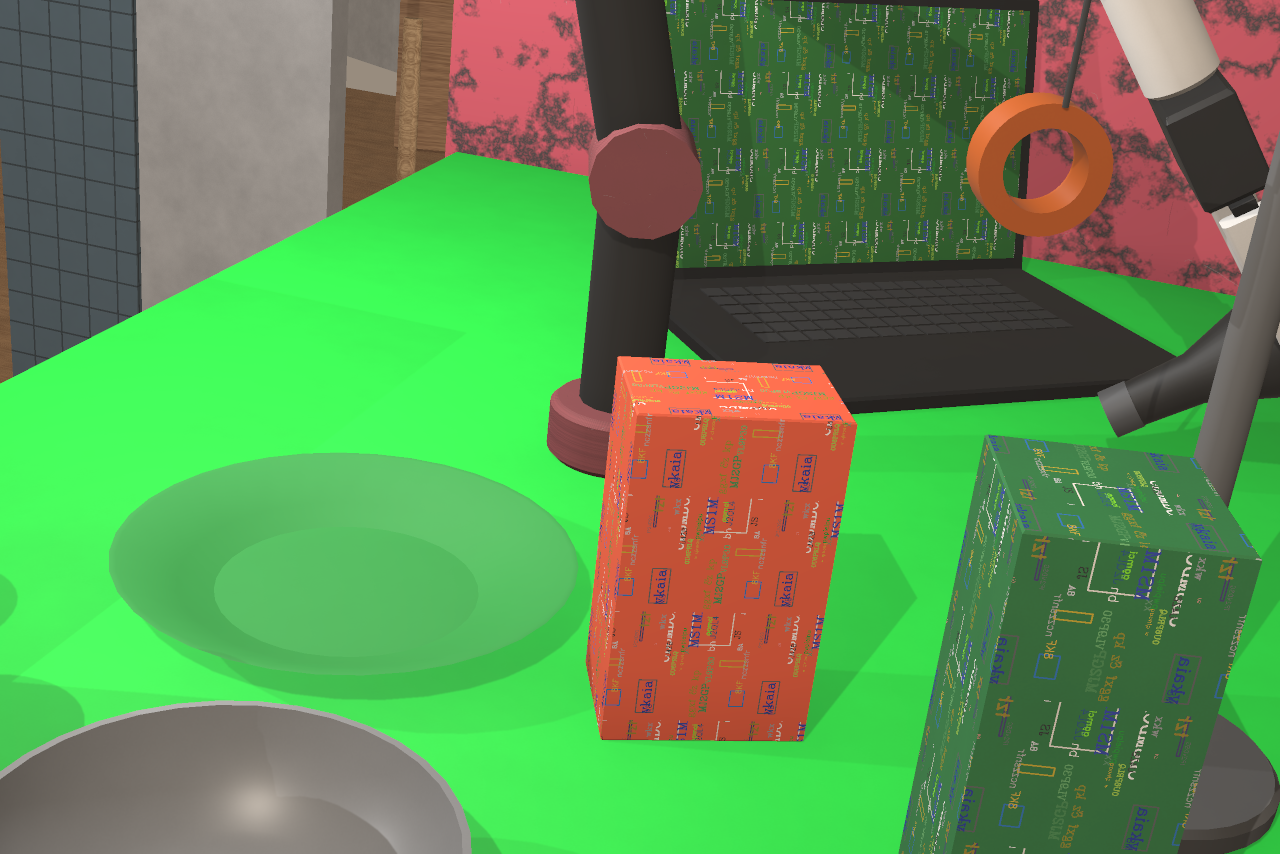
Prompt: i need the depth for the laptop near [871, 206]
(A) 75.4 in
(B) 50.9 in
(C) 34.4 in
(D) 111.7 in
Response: B

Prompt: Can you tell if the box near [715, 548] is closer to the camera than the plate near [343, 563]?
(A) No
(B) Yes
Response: B

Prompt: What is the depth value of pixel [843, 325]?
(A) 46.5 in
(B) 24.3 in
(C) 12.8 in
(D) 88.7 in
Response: A

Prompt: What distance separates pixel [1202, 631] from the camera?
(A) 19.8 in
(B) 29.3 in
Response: A

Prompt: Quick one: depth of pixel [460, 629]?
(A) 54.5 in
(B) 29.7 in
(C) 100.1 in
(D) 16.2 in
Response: B

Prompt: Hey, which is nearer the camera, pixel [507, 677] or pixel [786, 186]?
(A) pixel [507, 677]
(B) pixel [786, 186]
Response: A

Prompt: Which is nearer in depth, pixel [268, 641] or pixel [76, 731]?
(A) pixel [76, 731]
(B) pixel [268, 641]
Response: A

